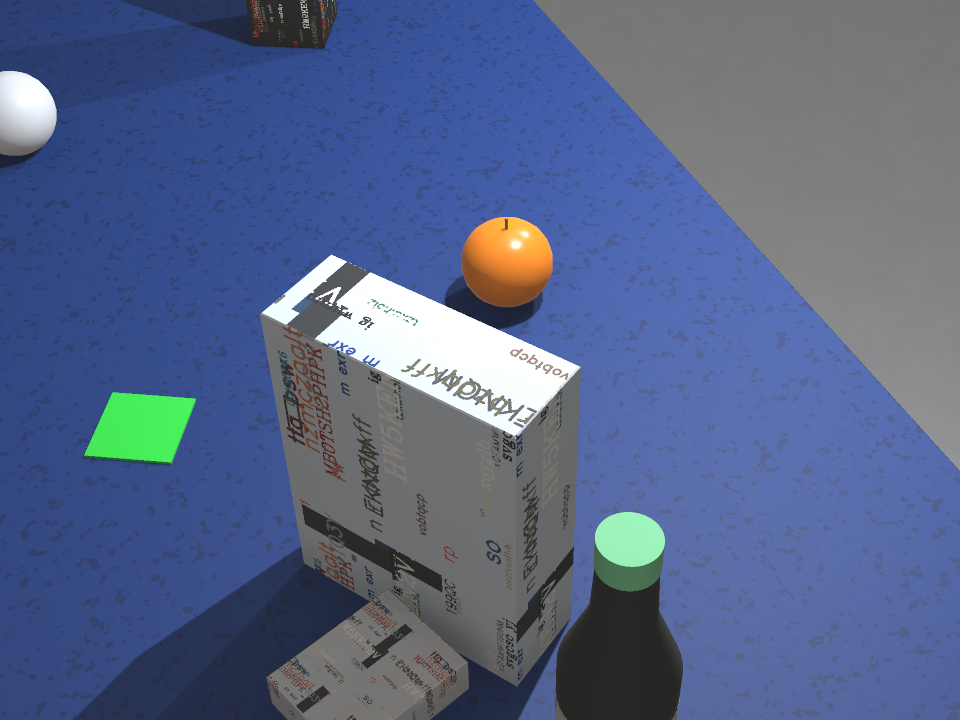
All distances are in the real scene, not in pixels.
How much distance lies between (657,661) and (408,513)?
18.7cm

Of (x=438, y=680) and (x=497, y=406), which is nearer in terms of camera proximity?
(x=497, y=406)

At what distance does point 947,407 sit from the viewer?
2011mm

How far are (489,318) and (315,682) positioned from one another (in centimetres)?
35.3

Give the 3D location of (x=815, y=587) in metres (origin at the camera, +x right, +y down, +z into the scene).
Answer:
(0.208, 0.141, 0.852)

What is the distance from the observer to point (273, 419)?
3.175 ft

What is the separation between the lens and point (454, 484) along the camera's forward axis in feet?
2.343

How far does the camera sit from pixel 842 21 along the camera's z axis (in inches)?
110.54

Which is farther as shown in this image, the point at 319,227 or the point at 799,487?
the point at 319,227

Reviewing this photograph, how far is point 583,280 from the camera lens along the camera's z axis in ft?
3.508

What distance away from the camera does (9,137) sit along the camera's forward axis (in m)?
1.166

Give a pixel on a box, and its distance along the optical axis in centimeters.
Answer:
(372, 669), 78.3 centimeters

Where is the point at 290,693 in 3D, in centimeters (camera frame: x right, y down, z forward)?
(-10.6, 18.7, 77.2)

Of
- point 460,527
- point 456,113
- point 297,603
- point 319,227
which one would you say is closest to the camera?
point 460,527

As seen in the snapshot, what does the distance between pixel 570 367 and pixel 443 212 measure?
46.8 cm

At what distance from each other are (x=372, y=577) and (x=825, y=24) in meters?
2.267

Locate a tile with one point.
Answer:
(140, 428)

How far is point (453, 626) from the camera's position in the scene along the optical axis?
0.807m

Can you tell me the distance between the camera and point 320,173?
46.43 inches
